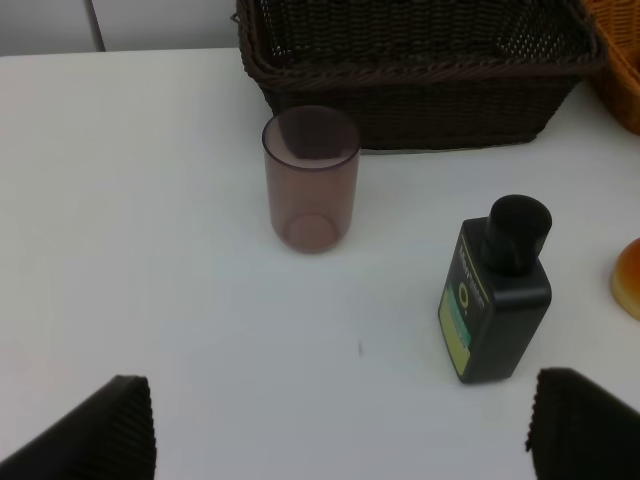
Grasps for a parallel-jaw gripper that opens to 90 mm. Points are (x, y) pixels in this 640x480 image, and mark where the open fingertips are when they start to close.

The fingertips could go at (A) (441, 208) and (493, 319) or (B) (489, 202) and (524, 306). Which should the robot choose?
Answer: B

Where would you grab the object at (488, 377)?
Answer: [[439, 239], [573, 267]]

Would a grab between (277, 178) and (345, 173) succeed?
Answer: No

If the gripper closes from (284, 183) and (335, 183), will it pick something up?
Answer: No

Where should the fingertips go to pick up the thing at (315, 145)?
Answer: [[249, 168], [371, 172]]

